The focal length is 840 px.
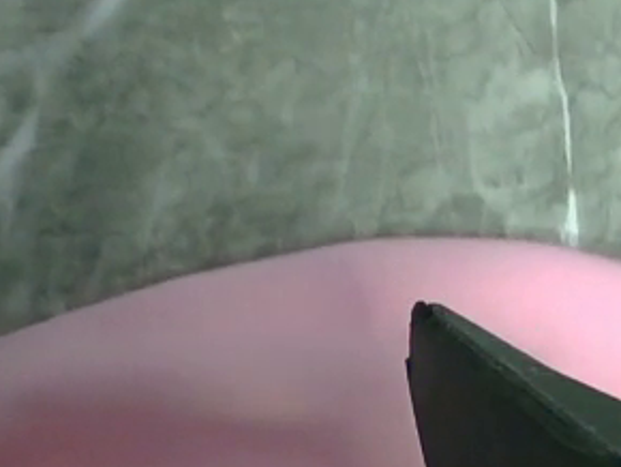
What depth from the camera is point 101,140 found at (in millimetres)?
157

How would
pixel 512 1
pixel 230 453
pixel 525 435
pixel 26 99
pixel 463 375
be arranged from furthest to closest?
pixel 512 1 → pixel 230 453 → pixel 26 99 → pixel 463 375 → pixel 525 435

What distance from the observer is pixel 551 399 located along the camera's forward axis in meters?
0.102

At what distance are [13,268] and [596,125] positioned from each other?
14.7cm

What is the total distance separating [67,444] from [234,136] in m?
0.070

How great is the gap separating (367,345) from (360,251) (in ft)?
0.069

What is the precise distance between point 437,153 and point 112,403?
92mm

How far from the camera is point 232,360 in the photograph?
0.572ft

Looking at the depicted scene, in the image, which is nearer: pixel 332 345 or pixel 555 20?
pixel 332 345

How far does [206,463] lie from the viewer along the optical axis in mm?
176

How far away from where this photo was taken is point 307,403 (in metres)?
0.183

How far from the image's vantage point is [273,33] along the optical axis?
0.171 metres

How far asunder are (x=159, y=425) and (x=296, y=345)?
1.33 inches

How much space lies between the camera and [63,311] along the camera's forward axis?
0.160m

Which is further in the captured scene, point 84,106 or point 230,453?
point 230,453

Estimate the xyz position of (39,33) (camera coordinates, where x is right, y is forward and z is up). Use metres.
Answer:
(-0.050, 0.148, 0.037)

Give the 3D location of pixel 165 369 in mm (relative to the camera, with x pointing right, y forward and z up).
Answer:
(-29, 168, -27)

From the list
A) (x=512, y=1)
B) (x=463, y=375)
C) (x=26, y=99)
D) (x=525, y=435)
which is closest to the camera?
(x=525, y=435)

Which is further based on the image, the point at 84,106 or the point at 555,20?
the point at 555,20

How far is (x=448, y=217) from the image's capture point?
202 millimetres

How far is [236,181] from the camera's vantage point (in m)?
0.173

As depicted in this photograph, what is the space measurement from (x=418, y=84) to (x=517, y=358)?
0.290 feet

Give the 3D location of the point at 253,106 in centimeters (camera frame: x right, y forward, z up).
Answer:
(-1.2, 17.2, 2.6)
